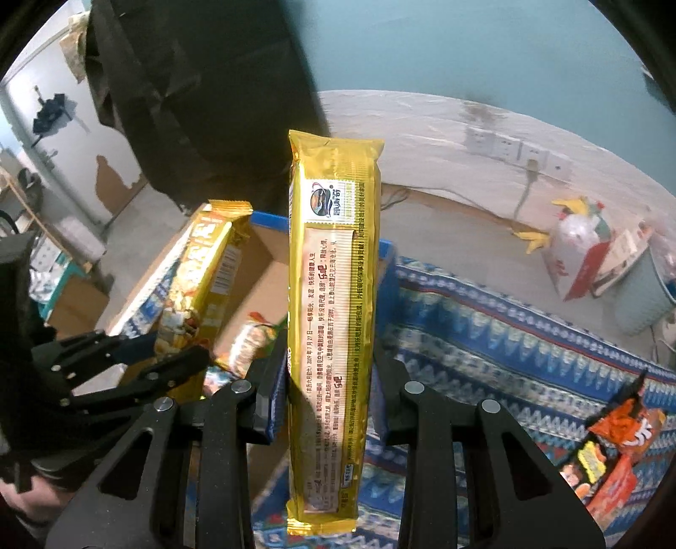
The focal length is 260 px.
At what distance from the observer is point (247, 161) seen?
2.228ft

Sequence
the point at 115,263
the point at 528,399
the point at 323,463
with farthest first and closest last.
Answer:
the point at 115,263
the point at 528,399
the point at 323,463

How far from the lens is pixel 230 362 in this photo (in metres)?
0.291

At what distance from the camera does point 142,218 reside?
60.17 inches

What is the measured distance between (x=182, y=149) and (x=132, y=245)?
1.248 m

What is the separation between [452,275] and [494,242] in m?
0.600

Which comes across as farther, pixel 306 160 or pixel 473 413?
pixel 306 160

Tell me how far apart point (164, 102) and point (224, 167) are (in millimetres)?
258

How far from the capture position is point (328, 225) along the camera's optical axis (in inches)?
3.48

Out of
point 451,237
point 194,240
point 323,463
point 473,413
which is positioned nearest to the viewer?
point 473,413

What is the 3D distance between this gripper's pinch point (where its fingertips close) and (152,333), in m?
0.136

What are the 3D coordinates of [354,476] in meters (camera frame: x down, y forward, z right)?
(0.086, 0.085, 0.011)

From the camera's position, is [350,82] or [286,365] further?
[350,82]

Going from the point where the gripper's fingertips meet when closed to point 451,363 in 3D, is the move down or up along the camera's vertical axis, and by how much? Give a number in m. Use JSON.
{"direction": "down", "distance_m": 0.063}

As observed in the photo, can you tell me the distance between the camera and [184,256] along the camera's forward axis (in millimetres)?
165

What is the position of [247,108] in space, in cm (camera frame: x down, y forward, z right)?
(-45.2, 58.6, -21.9)

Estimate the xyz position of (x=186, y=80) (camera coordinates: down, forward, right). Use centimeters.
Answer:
(-45.0, 41.4, -32.9)

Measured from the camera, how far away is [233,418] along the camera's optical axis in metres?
0.061

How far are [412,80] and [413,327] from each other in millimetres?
683

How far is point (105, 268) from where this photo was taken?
1333mm

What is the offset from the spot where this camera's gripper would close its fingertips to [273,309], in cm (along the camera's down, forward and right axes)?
(1.5, 24.1, -8.0)

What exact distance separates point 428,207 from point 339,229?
0.904m

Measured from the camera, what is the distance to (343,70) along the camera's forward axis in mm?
637

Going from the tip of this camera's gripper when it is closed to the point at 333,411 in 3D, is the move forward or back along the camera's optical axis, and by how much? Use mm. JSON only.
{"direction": "back", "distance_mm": 43}

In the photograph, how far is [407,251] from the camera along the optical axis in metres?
0.813

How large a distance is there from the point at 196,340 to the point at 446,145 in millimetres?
820

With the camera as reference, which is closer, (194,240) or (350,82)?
(194,240)
